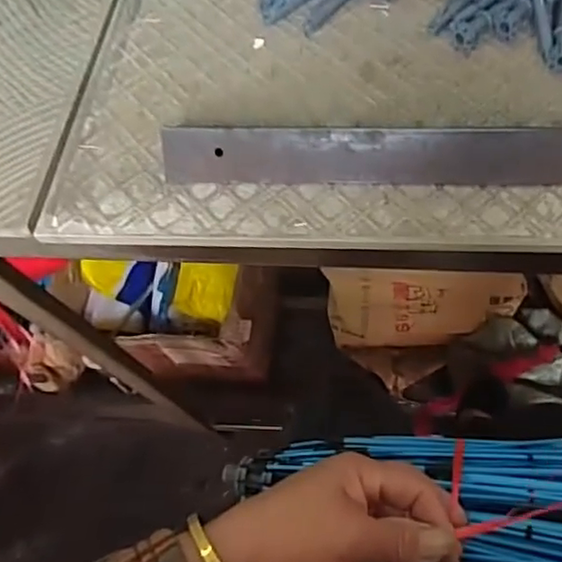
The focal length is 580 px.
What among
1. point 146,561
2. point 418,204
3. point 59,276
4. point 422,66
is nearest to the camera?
point 146,561

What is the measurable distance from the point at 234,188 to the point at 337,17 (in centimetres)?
17.3

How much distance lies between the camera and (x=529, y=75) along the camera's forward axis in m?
0.40

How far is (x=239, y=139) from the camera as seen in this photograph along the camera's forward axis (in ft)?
1.29

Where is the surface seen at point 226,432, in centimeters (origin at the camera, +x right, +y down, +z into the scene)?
(-7.9, 26.0, 103.4)

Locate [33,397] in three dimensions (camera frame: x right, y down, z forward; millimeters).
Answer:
(-400, 199, 1095)

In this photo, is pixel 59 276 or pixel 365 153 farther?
pixel 59 276

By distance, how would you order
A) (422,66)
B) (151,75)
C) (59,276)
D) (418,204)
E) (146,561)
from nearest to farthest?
(146,561), (418,204), (422,66), (151,75), (59,276)

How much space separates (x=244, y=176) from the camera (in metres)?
0.40

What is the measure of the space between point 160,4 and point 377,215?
0.883ft

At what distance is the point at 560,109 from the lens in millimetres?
384

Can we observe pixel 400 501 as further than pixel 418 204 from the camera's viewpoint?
No

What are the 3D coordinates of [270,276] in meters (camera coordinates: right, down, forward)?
(-0.006, -0.008, 1.062)

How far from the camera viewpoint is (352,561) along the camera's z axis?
0.886 ft

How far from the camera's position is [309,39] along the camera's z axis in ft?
1.49

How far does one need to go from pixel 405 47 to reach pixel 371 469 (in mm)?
312

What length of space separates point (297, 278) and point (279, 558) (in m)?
0.93

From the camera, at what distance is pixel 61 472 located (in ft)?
3.67

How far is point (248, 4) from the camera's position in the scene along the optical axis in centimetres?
48.2

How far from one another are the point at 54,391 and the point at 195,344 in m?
0.28

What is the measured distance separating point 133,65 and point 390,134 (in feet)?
0.71

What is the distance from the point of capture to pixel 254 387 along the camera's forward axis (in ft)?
3.48

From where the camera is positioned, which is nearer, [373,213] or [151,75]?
[373,213]
